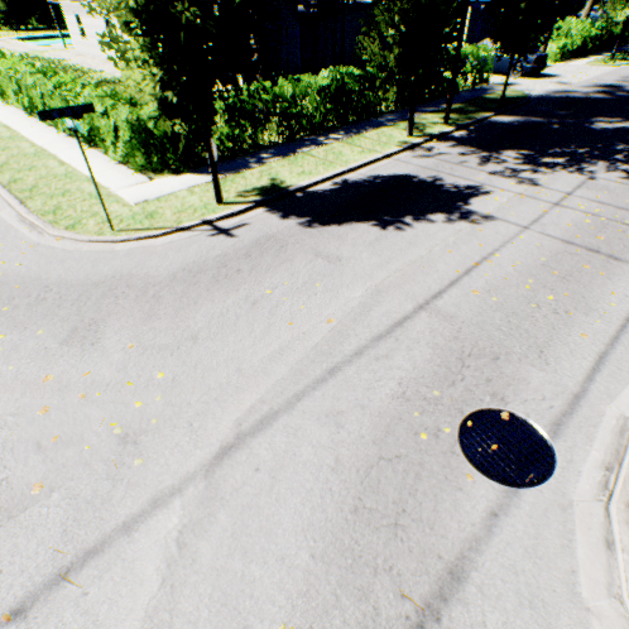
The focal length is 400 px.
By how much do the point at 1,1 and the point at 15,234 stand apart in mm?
56415

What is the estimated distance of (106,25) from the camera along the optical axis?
2893 cm

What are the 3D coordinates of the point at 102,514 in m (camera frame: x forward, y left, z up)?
(4.33, 2.26, -2.15)

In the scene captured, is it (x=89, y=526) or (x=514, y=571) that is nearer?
(x=514, y=571)

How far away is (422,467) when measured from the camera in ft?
15.1

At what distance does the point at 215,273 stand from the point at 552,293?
633cm

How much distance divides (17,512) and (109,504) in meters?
0.97

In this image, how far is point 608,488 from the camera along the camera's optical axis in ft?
14.2

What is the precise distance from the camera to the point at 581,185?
1118 centimetres

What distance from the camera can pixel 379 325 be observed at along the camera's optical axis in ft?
21.9

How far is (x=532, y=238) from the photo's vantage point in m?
8.85

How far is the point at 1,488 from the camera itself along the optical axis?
4.62m

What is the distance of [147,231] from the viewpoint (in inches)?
365

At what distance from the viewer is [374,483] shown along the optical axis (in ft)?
14.7

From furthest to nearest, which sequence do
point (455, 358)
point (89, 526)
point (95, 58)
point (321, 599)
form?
1. point (95, 58)
2. point (455, 358)
3. point (89, 526)
4. point (321, 599)

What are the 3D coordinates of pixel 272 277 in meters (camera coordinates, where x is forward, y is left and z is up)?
(7.89, 0.80, 0.70)

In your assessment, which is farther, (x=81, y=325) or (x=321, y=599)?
(x=81, y=325)

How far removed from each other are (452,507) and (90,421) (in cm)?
459

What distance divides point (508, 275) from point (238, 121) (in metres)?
9.41

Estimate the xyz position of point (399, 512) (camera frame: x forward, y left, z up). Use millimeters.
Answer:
(4213, -924, -2128)

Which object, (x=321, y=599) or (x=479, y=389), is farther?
(x=479, y=389)

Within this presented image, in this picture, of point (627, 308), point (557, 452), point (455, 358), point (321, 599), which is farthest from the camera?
point (627, 308)

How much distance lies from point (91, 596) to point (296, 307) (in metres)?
4.69
